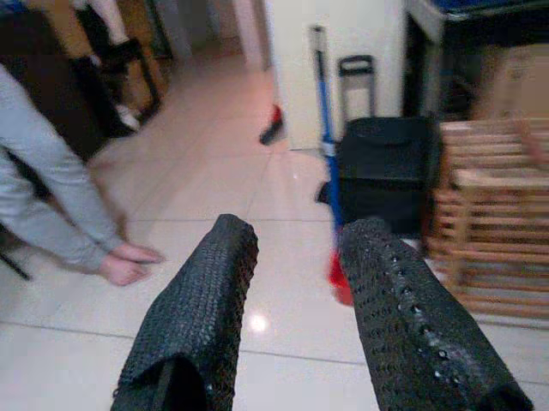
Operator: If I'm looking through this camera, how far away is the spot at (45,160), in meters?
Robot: 1.009
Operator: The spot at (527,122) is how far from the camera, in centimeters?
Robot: 72.5
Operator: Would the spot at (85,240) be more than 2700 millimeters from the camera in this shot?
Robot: no
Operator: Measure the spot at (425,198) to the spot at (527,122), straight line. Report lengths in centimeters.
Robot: 27.7
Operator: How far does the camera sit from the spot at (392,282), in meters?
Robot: 0.069
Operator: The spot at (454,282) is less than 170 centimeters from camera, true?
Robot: yes
